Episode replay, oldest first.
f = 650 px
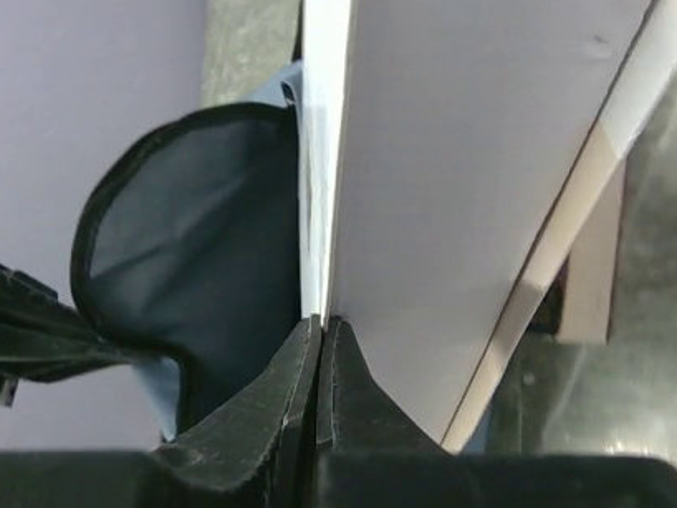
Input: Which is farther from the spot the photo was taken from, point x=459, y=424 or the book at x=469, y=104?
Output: point x=459, y=424
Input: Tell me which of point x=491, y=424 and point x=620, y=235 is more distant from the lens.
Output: point x=491, y=424
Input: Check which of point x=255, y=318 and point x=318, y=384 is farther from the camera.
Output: point x=255, y=318
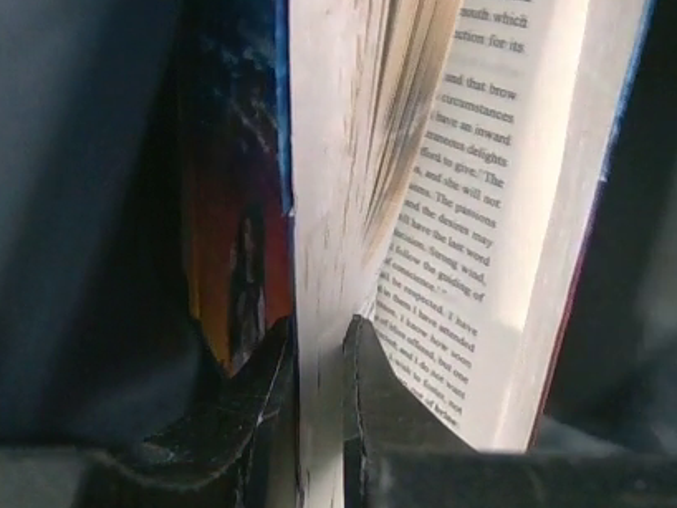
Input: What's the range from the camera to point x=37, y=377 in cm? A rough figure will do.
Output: 14
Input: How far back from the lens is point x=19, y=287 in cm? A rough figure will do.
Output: 12
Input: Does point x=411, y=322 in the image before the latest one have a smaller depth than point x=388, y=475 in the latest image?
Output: Nope
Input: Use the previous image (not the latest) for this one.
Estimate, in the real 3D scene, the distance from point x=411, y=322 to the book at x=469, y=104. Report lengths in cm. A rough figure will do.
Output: 6
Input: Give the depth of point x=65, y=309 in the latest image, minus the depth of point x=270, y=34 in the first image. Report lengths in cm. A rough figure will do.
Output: -57
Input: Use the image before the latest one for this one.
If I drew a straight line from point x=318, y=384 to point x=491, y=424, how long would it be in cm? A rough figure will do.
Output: 30
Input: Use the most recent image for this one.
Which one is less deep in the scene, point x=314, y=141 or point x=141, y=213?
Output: point x=314, y=141
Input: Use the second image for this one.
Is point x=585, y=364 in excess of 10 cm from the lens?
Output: Yep
